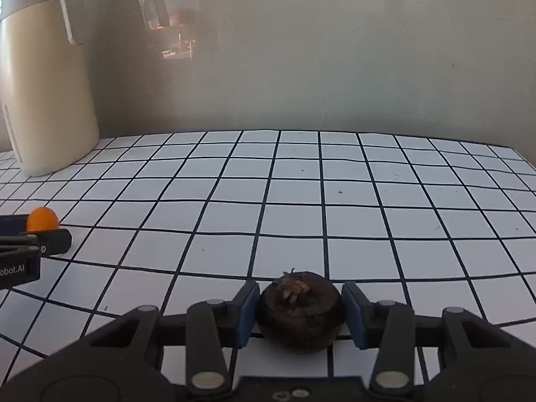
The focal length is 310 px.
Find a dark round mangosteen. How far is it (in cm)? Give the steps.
Position in the image: (300, 311)
Endpoints: (262, 292), (339, 327)
Size in the image = sqrt((339 - 262)**2 + (327 - 292)**2) = 85 px
Physical size ~ 3.5 cm
Depth = focal length * physical size / size in the image = 310 * 3.5 / 85 = 12.8 cm
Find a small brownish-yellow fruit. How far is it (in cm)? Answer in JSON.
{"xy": [41, 218], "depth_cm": 18.8}
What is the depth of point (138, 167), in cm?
30.6
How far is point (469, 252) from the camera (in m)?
0.207
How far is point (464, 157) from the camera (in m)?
0.340
